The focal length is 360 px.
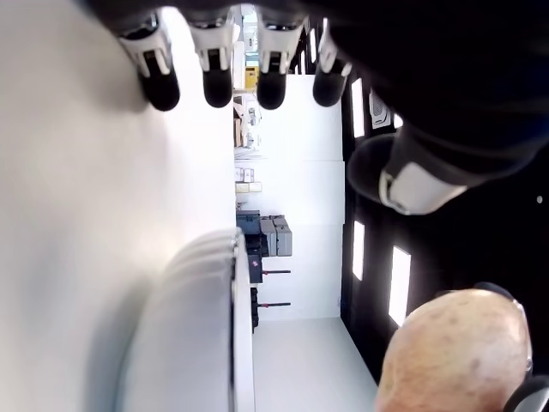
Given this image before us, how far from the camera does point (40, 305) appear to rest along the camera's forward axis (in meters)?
0.059

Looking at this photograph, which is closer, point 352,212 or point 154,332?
point 154,332

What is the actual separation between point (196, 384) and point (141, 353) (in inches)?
0.84

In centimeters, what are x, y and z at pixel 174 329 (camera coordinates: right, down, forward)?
(-2.3, 2.9, 7.9)

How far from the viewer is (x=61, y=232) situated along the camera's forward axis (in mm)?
70

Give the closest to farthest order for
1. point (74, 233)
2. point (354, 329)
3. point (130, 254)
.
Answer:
1. point (74, 233)
2. point (130, 254)
3. point (354, 329)

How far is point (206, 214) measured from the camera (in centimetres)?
31.7

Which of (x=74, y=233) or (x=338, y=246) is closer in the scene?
(x=74, y=233)

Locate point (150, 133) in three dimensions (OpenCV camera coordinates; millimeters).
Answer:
(-51, -31, 142)

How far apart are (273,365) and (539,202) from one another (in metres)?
2.837

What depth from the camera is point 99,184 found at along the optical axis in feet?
0.302

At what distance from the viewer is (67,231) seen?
7.3 cm

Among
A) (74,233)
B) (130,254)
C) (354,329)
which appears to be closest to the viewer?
(74,233)

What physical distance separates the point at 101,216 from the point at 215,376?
5.6cm

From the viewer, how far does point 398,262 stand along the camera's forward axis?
2866mm

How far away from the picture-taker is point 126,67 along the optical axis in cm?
10.6

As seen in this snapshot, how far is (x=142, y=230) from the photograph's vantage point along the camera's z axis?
0.134 metres

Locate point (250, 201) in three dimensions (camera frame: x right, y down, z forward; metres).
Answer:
(-0.254, -0.075, 4.219)

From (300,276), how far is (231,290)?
13.855 ft

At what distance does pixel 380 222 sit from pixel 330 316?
1.452 metres

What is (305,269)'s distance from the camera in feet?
13.809

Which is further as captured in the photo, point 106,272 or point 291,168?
point 291,168

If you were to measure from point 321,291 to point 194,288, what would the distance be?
14.108 feet
